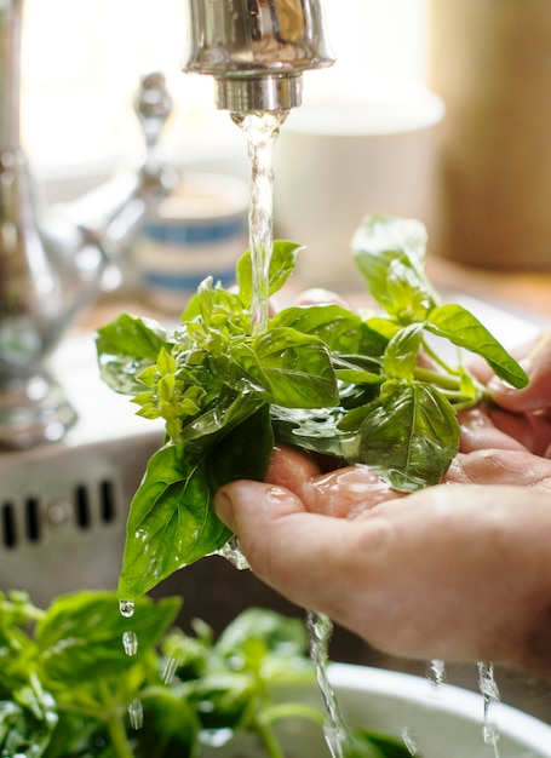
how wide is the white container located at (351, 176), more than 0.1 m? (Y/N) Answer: Y
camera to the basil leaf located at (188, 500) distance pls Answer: around 0.678 m
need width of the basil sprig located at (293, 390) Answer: around 0.113 m
